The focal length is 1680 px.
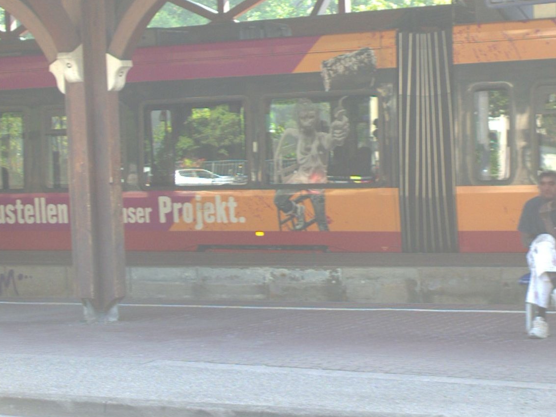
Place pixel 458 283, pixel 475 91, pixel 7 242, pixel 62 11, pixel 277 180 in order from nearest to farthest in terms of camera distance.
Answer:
pixel 62 11
pixel 458 283
pixel 475 91
pixel 277 180
pixel 7 242

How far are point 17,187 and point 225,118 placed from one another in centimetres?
340

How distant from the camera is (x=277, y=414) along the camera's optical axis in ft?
30.8

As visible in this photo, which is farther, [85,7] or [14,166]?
[14,166]

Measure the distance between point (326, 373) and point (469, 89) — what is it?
10911 mm

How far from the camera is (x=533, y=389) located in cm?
1039

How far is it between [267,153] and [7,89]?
16.0 ft

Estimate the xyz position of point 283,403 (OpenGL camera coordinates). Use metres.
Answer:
(0.03, -1.14, -9.92)

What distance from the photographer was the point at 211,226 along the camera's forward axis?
2368 cm

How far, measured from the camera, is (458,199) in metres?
21.8

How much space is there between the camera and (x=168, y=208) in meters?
24.1

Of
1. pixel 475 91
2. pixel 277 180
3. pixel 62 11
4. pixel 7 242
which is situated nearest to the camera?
pixel 62 11

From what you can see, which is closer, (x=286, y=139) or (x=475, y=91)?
(x=475, y=91)

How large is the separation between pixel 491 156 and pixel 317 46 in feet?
9.47

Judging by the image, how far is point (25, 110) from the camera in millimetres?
25317

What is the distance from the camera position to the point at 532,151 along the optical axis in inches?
832

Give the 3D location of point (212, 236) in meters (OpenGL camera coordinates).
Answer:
(-0.92, -0.39, -23.68)

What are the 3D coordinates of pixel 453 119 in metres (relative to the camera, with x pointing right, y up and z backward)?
(2.26, 1.13, -21.69)

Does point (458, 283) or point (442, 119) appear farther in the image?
point (442, 119)

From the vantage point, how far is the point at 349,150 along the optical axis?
73.9 ft

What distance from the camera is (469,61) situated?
21.5 meters

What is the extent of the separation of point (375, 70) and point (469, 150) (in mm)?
1660

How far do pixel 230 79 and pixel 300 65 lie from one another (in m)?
1.15
